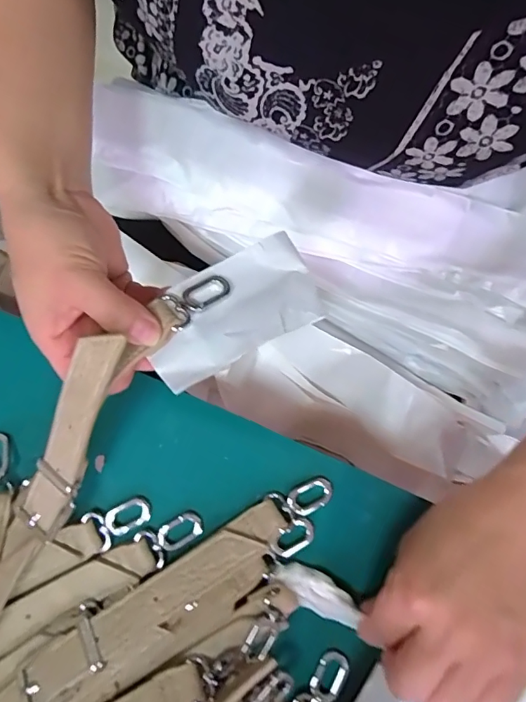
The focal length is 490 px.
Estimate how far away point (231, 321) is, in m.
0.27
